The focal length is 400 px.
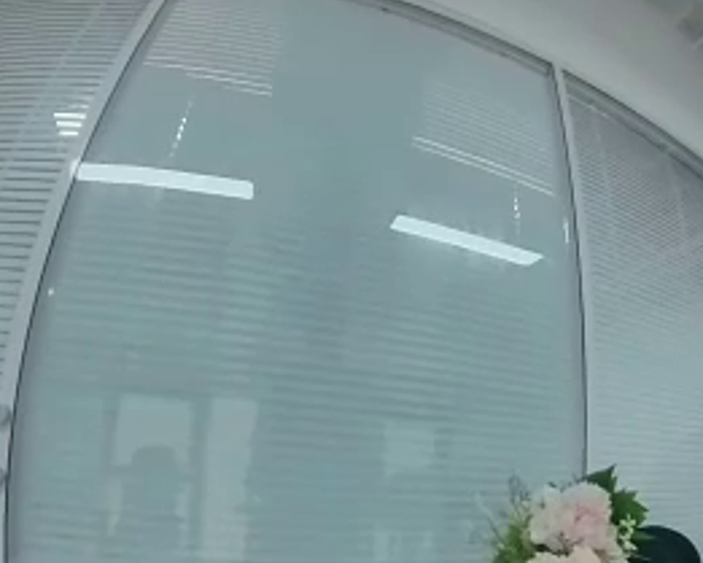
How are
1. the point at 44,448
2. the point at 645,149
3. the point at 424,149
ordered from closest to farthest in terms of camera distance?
the point at 44,448 → the point at 424,149 → the point at 645,149

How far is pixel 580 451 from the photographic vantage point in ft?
2.338

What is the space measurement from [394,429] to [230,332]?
1.050 feet

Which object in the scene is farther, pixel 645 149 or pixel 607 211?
pixel 645 149

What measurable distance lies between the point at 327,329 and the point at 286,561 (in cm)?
39.1

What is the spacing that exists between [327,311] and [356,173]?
0.300 metres

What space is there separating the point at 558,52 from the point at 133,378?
1499 mm

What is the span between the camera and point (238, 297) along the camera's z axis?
69.0 cm

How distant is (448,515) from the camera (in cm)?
60.7

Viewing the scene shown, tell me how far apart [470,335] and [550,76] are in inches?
36.41

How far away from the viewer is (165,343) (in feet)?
2.080

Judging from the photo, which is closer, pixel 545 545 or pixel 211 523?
pixel 545 545

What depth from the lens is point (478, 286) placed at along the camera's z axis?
0.806 metres

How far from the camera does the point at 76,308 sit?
0.623m

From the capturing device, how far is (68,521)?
1.605 feet

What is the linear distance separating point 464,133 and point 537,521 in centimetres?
86.7

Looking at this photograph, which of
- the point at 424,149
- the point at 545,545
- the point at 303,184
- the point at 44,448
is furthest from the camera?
the point at 424,149

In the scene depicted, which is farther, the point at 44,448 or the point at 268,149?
the point at 268,149

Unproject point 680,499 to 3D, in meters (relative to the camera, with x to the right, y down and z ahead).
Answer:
(0.838, 0.501, 0.725)

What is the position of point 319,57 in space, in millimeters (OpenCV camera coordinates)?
(-80, -521, 954)

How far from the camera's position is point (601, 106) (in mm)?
1211

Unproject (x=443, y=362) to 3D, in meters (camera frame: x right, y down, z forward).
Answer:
(0.167, 0.144, 0.723)

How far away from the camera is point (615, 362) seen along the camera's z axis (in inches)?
32.34
